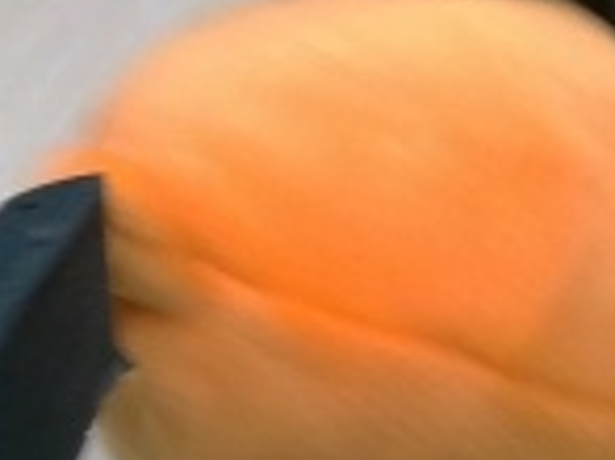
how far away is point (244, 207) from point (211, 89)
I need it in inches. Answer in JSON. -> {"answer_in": 0.7}
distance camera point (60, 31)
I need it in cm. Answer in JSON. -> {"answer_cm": 37.4}
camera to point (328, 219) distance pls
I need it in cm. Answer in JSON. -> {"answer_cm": 10.1}
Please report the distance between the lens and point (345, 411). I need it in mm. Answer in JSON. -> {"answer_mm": 110}
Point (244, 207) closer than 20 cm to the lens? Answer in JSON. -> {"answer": true}
